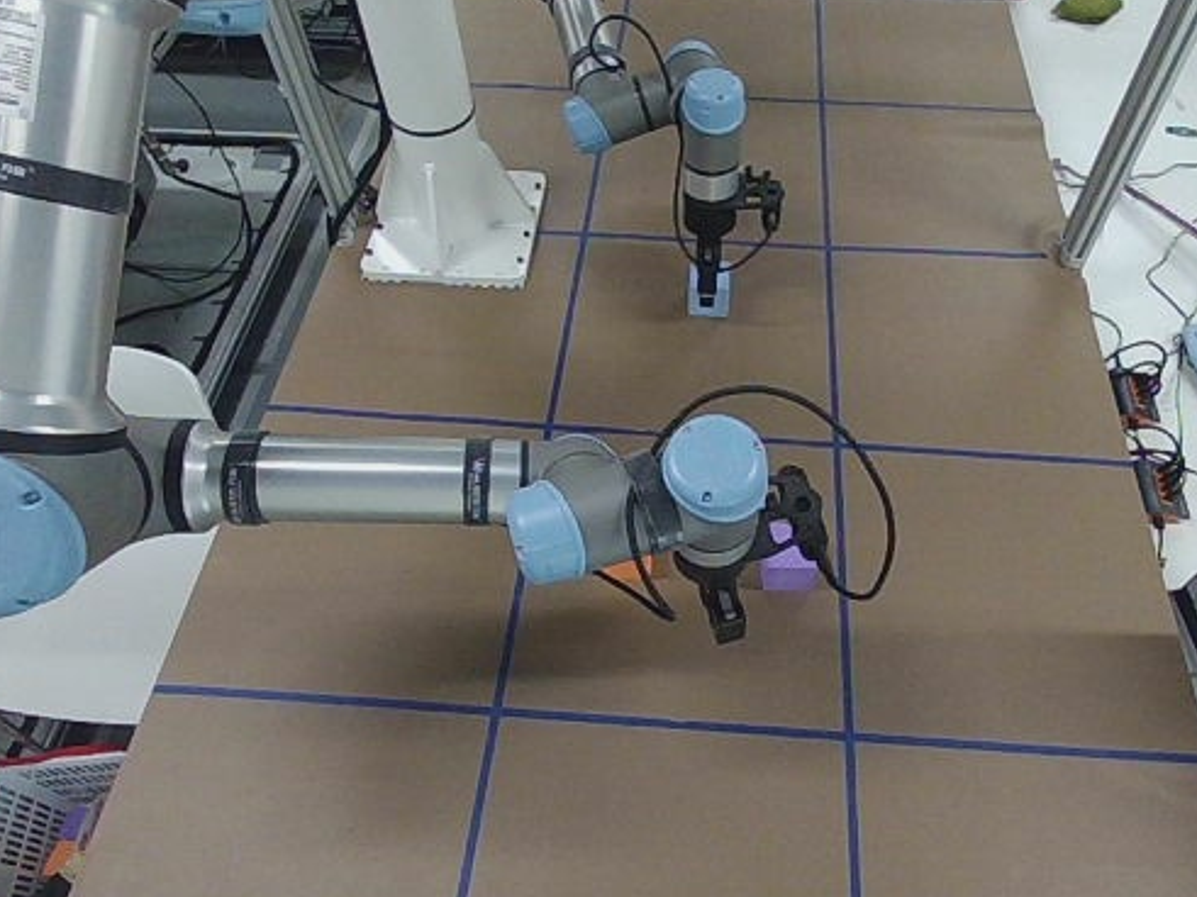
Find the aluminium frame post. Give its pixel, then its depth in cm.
(1166, 76), 115.1 cm
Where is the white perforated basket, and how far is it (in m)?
(32, 812), 1.657 m
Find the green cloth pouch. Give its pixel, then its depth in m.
(1083, 3), 2.041 m
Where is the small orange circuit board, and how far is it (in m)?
(1137, 393), 1.377 m
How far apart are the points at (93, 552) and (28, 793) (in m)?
1.413
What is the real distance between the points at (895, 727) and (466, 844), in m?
0.481
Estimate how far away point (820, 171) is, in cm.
157.3
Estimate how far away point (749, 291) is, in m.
1.398
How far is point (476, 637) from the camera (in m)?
1.071
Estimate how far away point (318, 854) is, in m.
0.934
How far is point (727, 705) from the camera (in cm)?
102.5
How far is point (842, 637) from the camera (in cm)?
106.9
